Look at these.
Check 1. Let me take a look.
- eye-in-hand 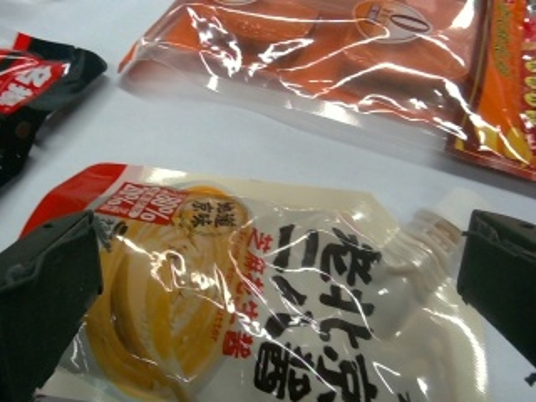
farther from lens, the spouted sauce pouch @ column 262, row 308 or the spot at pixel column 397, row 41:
spot at pixel column 397, row 41
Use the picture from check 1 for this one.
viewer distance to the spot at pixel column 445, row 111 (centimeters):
16
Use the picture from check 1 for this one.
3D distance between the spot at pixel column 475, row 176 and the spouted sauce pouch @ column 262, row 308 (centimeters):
11
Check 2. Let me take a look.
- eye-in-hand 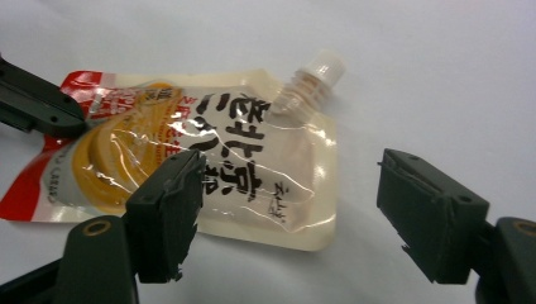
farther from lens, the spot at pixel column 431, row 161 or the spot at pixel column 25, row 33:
spot at pixel column 25, row 33
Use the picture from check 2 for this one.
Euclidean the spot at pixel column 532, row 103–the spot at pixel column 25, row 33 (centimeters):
33
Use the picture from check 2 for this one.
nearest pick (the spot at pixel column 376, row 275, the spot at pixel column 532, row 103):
spot at pixel column 376, row 275
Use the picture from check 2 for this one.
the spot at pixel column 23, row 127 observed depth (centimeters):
13
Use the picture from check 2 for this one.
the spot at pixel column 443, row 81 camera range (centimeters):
16
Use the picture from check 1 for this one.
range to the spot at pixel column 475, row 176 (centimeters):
16
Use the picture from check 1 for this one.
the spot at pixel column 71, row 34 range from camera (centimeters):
22
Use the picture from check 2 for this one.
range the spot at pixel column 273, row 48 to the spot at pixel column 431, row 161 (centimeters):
11
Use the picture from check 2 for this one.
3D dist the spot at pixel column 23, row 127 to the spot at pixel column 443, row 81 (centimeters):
22
